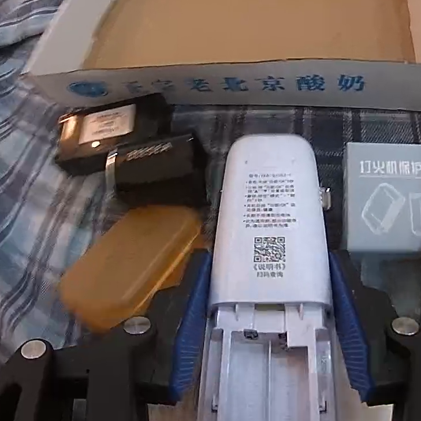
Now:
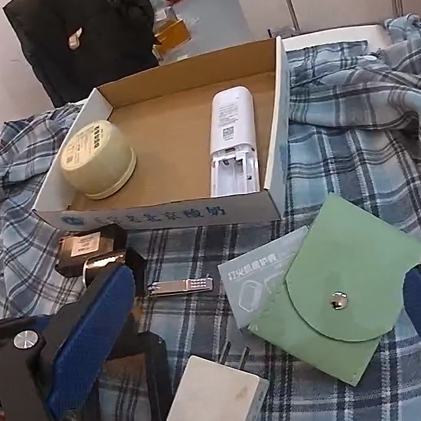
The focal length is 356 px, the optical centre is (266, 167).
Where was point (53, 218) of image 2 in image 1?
[55, 85]
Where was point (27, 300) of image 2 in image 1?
[3, 209]
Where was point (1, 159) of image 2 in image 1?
out of view
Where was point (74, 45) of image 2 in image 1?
out of view
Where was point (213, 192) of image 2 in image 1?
hidden
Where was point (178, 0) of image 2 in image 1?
out of view
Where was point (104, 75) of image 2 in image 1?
out of view
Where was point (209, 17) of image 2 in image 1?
out of view
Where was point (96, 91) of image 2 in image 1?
out of view
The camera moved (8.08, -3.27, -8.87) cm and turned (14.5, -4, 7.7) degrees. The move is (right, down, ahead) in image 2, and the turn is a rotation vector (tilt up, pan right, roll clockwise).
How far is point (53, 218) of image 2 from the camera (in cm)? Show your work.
In image 1: (55, 85)
Lens distortion: too large to triangulate
Depth by eye ~ 28.9 cm
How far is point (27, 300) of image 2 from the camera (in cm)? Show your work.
In image 1: (3, 209)
Lens distortion: too large to triangulate
Depth by eye ~ 26.8 cm
